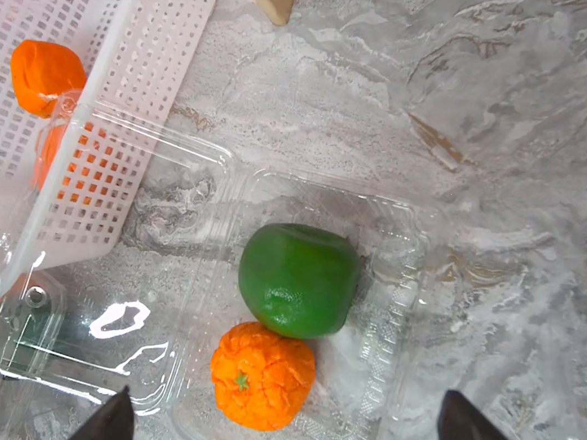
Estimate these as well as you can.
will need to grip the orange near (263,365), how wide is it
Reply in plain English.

The orange near (263,365) is approximately 0.062 m in width.

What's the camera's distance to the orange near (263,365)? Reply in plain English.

The depth of the orange near (263,365) is 0.215 m.

